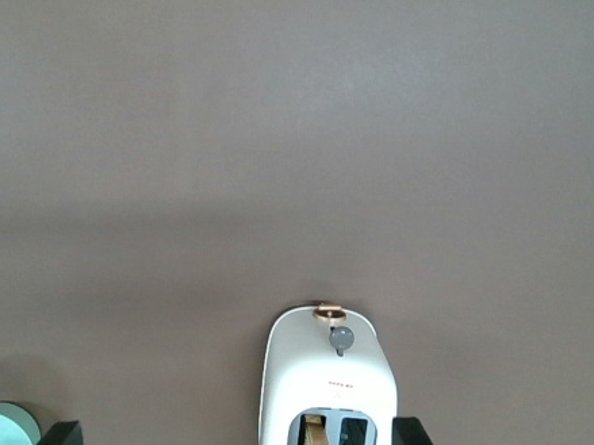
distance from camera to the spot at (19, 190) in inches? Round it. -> 25 in.
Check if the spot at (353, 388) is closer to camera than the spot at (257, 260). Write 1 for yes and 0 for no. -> 1
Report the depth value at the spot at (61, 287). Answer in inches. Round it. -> Looks like 26 in.
